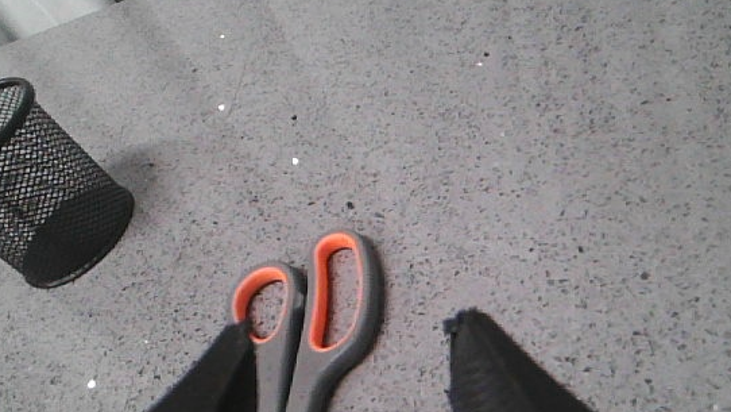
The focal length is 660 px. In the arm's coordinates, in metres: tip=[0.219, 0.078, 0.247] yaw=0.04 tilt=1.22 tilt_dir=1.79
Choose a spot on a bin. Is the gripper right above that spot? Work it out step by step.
Bin: at (19, 185)
Where the gripper would land: below the picture
Gap right in the picture: about -0.225 m
Gap up in the picture: about 0.204 m
Picture right, in the arm's axes = (cos(yaw), sin(yaw)) = (cos(0.04), sin(0.04)) = (0.999, 0.040)
Picture up, in the arm's axes = (-sin(yaw), cos(yaw)) = (-0.040, 0.999)
Move = gap right * picture right + gap up * picture up = -0.225 * (0.999, 0.040) + 0.204 * (-0.040, 0.999) = (-0.233, 0.195) m
Target = tip + move = (0.219, 0.078) + (-0.233, 0.195) = (-0.014, 0.273) m
Distance to move = sqrt((-0.233)^2 + 0.195^2) = 0.304 m
Lined up (within 0.02 m)? 0.304 >= 0.02, so no
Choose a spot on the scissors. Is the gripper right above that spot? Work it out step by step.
Scissors: at (316, 331)
Where the gripper would land: below the picture
Gap right in the picture: about -0.077 m
Gap up in the picture: about 0.103 m
Picture right, in the arm's axes = (cos(yaw), sin(yaw)) = (cos(0.04), sin(0.04)) = (0.999, 0.040)
Picture up, in the arm's axes = (-sin(yaw), cos(yaw)) = (-0.040, 0.999)
Move = gap right * picture right + gap up * picture up = -0.077 * (0.999, 0.040) + 0.103 * (-0.040, 0.999) = (-0.081, 0.100) m
Target = tip + move = (0.219, 0.078) + (-0.081, 0.100) = (0.138, 0.178) m
Distance to move = sqrt((-0.081)^2 + 0.100^2) = 0.129 m
Lined up (within 0.02 m)? 0.129 >= 0.02, so no
